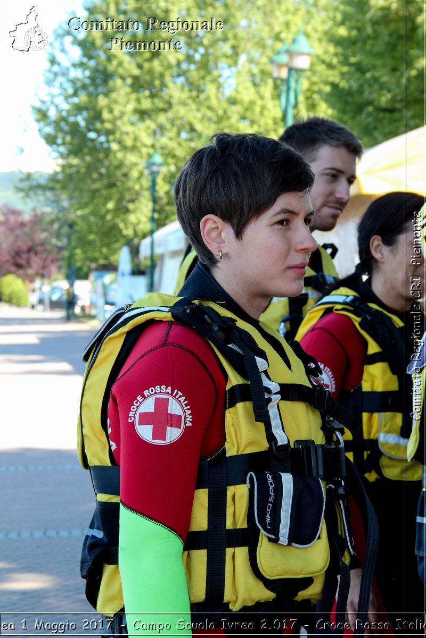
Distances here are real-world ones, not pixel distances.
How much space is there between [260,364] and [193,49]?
91.1 feet

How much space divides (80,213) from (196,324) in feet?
109

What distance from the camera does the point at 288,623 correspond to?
71.3 inches

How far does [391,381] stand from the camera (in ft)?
9.37

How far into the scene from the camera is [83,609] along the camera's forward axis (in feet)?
15.8

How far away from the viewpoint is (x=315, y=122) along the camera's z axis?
3.62 meters

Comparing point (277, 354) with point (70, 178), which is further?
point (70, 178)

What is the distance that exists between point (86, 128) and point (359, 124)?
56.8ft

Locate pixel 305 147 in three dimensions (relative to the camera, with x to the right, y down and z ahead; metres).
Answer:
(0.41, -0.76, 3.60)

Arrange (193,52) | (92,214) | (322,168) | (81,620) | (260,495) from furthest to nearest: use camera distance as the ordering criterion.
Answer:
1. (92,214)
2. (193,52)
3. (81,620)
4. (322,168)
5. (260,495)

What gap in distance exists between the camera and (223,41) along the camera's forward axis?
93.3 ft

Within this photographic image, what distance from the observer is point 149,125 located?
29109 millimetres

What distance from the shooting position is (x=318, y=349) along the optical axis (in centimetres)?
276

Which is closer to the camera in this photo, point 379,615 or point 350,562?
point 350,562

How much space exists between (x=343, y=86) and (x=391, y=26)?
284 cm

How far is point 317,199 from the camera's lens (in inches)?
140

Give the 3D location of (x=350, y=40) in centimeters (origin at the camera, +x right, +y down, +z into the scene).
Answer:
(292, -594, 1723)

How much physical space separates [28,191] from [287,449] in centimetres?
3564

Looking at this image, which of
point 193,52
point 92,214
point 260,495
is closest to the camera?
point 260,495

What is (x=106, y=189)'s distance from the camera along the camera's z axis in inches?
1291

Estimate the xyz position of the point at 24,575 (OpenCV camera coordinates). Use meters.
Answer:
(-1.24, 1.68, 5.29)

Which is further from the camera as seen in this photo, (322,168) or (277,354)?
(322,168)

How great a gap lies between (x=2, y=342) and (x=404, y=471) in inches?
949
